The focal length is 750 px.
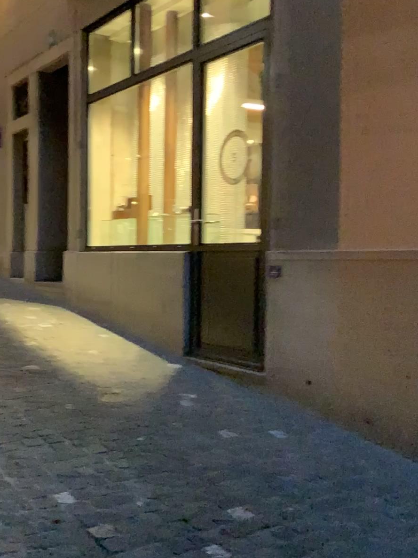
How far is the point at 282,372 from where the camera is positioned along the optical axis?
4.88 meters

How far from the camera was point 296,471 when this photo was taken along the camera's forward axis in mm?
3682

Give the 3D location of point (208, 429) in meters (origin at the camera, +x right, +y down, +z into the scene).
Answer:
(-0.01, 0.84, 4.19)

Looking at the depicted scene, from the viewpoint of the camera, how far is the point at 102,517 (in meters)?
3.08

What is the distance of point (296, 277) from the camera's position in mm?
4748

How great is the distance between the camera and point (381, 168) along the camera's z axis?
4149mm

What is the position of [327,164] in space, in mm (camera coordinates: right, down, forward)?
(708, -682, 4497)

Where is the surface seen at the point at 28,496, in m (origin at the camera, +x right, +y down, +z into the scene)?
(-0.78, 0.94, 3.19)

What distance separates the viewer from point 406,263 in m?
4.01

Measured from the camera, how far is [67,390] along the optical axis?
470cm

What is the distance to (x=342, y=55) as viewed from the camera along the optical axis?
14.4ft

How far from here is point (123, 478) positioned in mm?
3474
